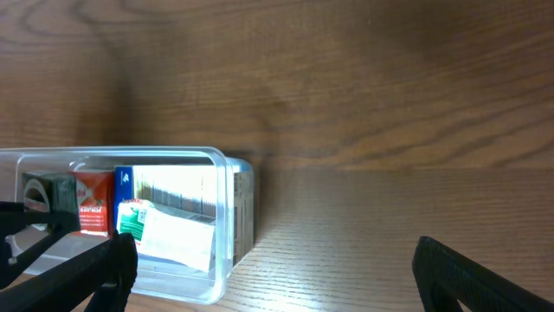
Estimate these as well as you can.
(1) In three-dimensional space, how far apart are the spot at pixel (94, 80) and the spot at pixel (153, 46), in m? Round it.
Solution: about 0.11 m
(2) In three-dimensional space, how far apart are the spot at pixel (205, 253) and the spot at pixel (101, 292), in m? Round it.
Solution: about 0.20 m
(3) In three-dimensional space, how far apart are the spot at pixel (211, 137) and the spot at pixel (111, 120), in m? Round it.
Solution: about 0.16 m
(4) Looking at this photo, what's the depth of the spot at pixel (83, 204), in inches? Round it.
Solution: about 13 in
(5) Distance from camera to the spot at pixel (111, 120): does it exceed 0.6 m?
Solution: no
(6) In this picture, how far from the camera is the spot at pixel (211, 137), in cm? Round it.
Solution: about 35 cm
